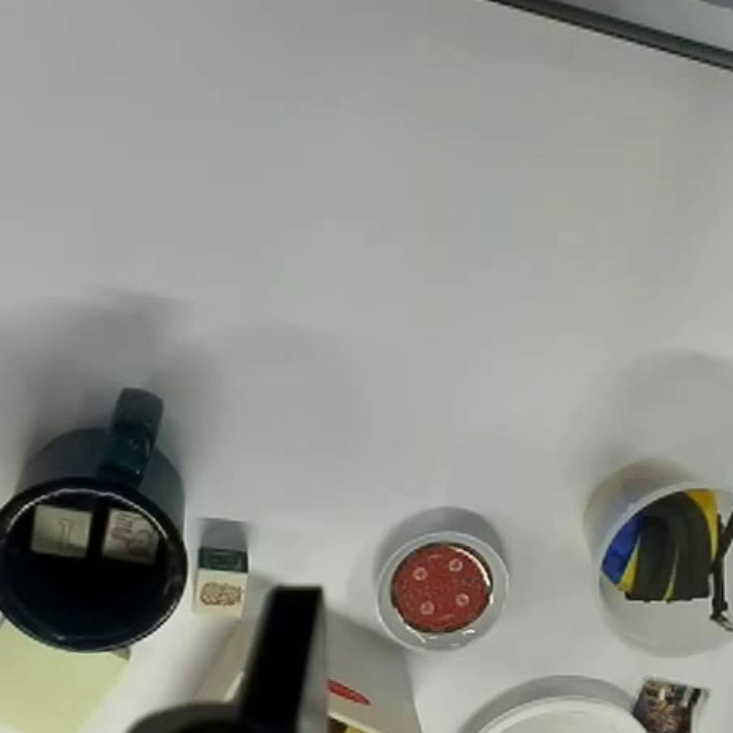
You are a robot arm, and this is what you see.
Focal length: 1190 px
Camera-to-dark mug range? Approximately 0.677 metres
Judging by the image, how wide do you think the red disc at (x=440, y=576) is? Approximately 0.063 metres
